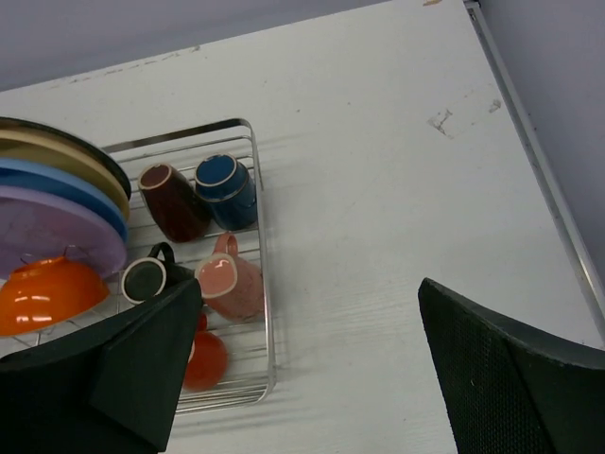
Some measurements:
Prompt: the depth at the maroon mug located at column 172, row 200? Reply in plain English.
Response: The maroon mug located at column 172, row 200 has a depth from the camera of 41.6 centimetres.

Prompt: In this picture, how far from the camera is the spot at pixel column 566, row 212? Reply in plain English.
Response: The spot at pixel column 566, row 212 has a depth from the camera of 44.8 centimetres.

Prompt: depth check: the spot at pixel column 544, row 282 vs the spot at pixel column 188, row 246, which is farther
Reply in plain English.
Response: Comparing how far the spot at pixel column 544, row 282 and the spot at pixel column 188, row 246 are from the camera, the farther is the spot at pixel column 188, row 246.

